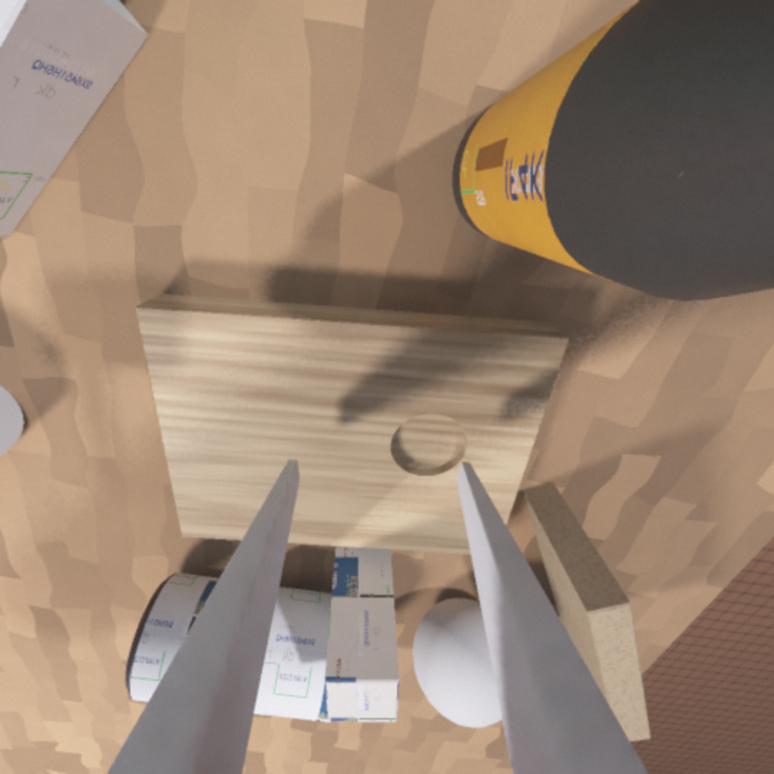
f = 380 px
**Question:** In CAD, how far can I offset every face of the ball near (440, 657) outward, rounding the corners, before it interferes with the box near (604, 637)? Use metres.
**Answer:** 0.034m

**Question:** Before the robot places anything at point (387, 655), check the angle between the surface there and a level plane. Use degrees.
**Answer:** 90 deg

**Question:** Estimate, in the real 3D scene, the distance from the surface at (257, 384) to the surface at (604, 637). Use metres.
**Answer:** 0.186m

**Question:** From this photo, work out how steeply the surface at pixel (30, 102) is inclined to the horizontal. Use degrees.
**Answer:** 90 deg

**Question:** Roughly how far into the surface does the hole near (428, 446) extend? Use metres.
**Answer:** 0.006m

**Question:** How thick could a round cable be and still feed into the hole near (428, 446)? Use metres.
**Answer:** 0.037m

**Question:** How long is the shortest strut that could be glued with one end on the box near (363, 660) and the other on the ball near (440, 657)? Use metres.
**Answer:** 0.034m

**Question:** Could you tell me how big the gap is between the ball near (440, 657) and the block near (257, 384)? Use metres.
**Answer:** 0.049m

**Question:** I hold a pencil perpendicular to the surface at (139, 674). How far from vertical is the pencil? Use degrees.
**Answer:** 25 deg

